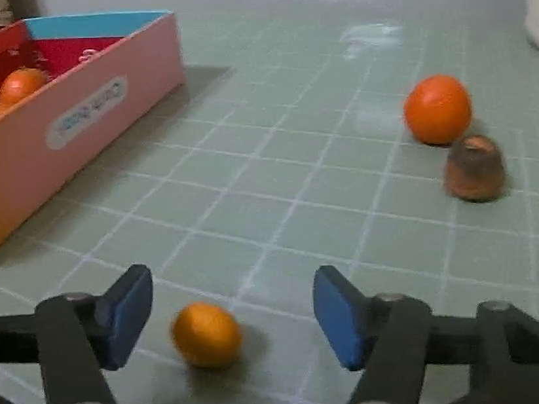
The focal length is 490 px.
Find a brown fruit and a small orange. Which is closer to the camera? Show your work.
Brown fruit: pixel (475, 168), depth ≈ 19.2 cm
Small orange: pixel (207, 335), depth ≈ 14.0 cm
Depths: 14.0 < 19.2
Closer to the camera: small orange
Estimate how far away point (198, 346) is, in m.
0.140
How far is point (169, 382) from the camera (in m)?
0.145
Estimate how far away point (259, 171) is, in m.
0.253
